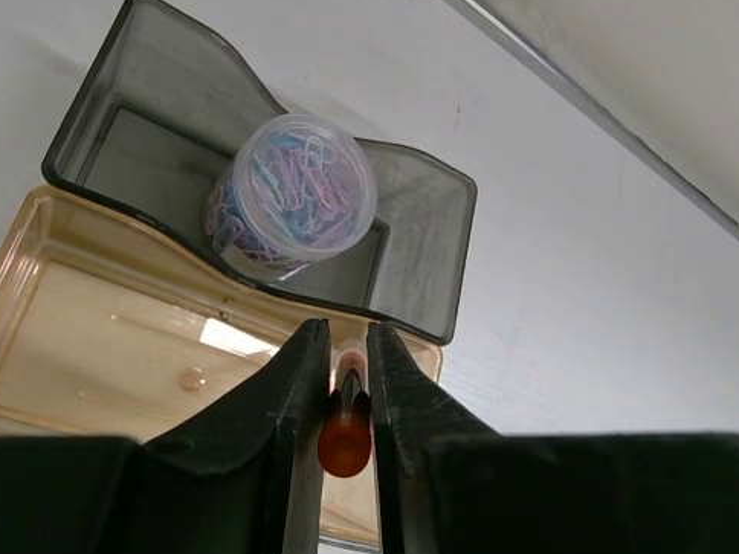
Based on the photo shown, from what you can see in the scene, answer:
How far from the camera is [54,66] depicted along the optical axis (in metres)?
0.247

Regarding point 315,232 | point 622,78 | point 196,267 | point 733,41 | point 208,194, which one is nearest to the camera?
point 196,267

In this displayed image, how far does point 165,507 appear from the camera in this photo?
0.149 feet

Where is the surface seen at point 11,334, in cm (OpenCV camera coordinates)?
(-13.5, 2.2, 22.5)

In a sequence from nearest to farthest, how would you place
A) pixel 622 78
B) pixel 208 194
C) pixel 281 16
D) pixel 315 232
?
1. pixel 315 232
2. pixel 208 194
3. pixel 281 16
4. pixel 622 78

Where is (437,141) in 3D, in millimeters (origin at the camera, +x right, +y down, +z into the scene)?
(39, -79, 346)

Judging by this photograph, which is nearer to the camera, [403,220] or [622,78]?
[403,220]

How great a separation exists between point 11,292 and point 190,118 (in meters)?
0.103

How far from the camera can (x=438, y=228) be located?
0.908ft

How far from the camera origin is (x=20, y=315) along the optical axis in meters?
0.228

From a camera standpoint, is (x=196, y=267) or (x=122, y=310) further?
(x=122, y=310)

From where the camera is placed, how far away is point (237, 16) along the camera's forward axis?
29.3 cm

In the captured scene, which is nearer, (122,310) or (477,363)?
(122,310)

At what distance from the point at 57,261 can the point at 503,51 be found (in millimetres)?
294

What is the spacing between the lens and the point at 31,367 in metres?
0.227

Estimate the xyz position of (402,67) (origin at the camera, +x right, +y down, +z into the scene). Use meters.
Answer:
(0.019, -0.120, 0.341)

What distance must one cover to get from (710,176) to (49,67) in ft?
1.541

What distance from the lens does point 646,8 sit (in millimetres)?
358

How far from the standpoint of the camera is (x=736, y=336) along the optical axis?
18.53 inches

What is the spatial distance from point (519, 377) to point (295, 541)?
280 mm

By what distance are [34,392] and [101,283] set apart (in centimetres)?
4.9

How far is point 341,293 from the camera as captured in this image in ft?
0.986

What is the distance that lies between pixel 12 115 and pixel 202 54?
0.082 m
